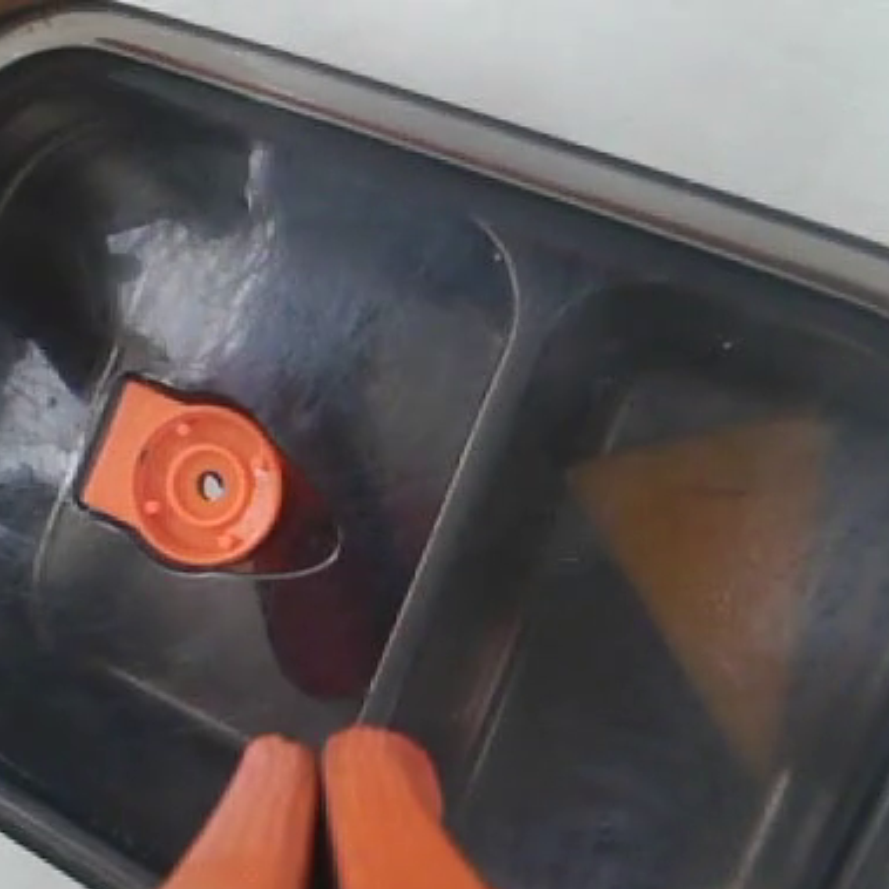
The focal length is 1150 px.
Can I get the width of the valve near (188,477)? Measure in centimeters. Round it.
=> Approximately 4 cm.
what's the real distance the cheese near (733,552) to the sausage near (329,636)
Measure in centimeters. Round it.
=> Approximately 9 cm.
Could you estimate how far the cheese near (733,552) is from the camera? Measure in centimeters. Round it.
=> Approximately 24 cm.
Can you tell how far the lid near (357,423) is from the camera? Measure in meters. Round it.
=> Approximately 0.28 m.
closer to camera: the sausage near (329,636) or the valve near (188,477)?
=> The valve.
